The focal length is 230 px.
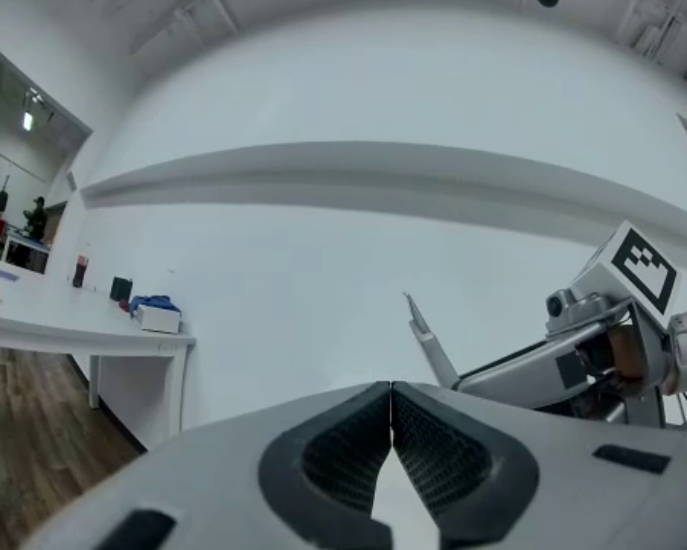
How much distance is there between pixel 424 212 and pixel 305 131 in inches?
19.60

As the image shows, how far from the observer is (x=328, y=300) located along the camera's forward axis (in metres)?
0.73

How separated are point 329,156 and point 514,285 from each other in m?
0.74

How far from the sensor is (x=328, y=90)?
77.2 cm

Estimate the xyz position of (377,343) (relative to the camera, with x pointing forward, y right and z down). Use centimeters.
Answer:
(65.5, 9.4, 20.2)

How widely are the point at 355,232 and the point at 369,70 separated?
0.70 metres

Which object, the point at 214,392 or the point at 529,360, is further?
the point at 214,392

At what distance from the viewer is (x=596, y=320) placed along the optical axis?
0.09m

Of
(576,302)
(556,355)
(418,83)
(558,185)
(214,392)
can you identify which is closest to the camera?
(556,355)

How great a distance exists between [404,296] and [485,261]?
0.898 ft

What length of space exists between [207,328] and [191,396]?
295mm

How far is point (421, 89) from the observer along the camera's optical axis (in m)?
0.65

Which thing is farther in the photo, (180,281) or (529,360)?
(180,281)

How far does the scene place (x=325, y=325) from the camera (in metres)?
0.71

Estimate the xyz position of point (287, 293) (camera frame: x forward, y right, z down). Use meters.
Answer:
(0.779, -0.190, 0.061)

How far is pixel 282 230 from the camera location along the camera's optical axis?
84.6 cm

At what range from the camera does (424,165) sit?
67.0cm

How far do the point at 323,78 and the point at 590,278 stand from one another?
3.709 feet

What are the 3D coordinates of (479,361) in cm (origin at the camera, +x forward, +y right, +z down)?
(55.4, 37.4, 25.3)

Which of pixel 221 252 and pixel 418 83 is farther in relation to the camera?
pixel 221 252

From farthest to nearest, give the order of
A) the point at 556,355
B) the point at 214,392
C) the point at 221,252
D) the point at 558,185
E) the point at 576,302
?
the point at 221,252 > the point at 214,392 > the point at 558,185 > the point at 576,302 > the point at 556,355

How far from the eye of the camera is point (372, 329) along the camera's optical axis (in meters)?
0.67

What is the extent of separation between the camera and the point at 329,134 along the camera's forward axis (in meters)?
0.69
